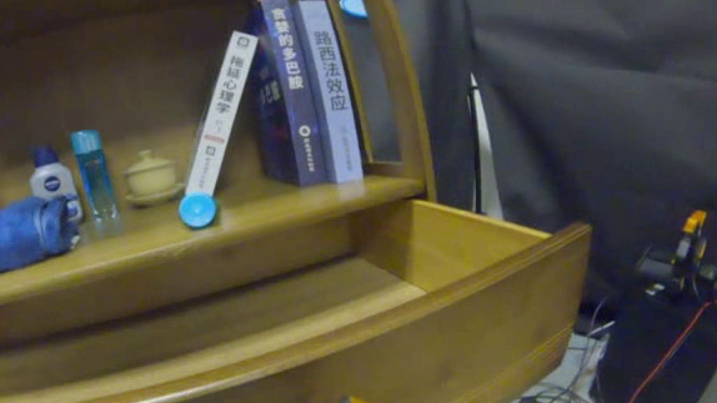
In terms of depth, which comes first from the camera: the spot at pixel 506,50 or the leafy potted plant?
Leafy potted plant not found.
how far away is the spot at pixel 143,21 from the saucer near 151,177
Approximately 33 cm.
